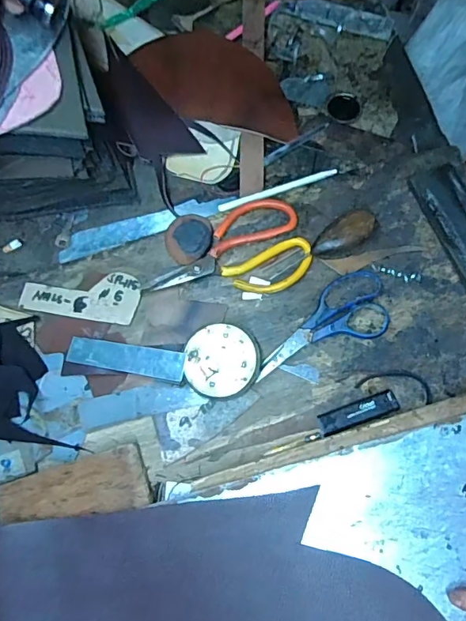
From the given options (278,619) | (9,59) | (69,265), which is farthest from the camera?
(69,265)

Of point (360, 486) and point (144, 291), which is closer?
point (360, 486)

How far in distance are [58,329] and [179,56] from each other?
1.188 feet

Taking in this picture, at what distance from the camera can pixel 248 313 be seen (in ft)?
1.611

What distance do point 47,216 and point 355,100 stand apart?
39.0 cm

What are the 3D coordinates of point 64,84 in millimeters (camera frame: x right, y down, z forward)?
(-151, -203, 456)

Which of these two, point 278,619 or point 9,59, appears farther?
point 9,59

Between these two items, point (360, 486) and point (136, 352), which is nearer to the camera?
point (360, 486)

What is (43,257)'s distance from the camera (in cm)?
55.6

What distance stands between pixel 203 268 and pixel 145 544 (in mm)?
278

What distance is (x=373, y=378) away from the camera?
17.99 inches

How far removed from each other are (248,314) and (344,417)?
146 mm

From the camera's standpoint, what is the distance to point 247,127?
564 mm

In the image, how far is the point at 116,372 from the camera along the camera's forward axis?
0.483m

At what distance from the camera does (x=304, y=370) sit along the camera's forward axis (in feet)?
1.530

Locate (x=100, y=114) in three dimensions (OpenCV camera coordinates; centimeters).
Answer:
(-12.5, -18.7, 47.9)

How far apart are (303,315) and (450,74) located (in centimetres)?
68.0

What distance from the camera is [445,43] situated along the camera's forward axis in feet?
2.722

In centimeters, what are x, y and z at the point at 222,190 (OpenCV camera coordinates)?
(-0.9, -13.6, 55.2)

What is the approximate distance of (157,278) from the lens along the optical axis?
0.505 m

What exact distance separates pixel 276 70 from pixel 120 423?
0.464m

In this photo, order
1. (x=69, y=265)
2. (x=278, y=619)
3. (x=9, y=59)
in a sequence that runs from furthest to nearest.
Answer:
(x=69, y=265) > (x=9, y=59) > (x=278, y=619)

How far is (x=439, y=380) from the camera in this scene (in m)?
0.443
